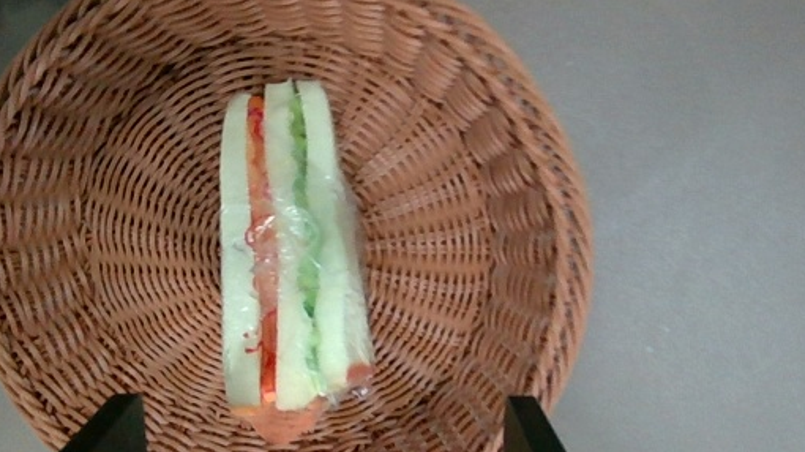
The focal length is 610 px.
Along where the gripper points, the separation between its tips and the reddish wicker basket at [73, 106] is 15 cm.
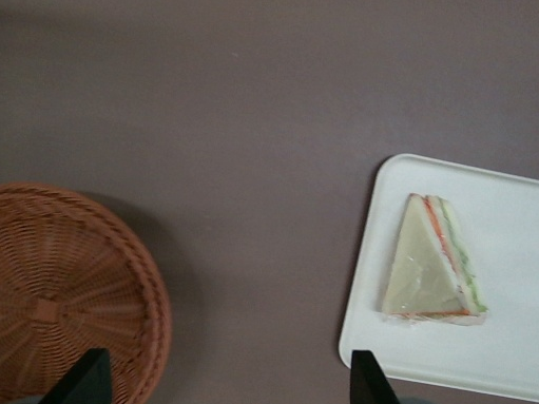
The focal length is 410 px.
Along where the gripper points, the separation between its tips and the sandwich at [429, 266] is 31 cm.
